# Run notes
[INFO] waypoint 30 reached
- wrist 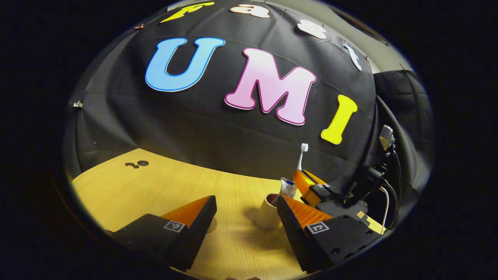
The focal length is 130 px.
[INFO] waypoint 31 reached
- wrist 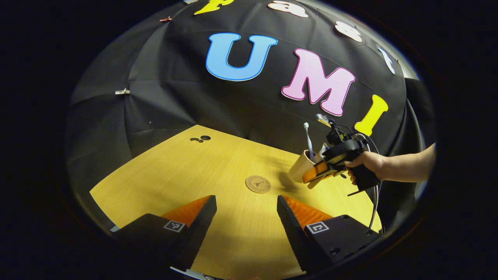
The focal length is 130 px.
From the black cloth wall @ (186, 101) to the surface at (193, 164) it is 0.425m.
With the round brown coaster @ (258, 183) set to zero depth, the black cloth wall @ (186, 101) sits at 0.183m.
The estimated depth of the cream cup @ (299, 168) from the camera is 0.387m.
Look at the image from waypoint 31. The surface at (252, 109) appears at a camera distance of 0.613m.
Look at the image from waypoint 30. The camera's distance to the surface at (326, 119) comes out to 0.544m.
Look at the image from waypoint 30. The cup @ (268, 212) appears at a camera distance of 0.264m.
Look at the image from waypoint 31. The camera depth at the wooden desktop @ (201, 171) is 0.390m.
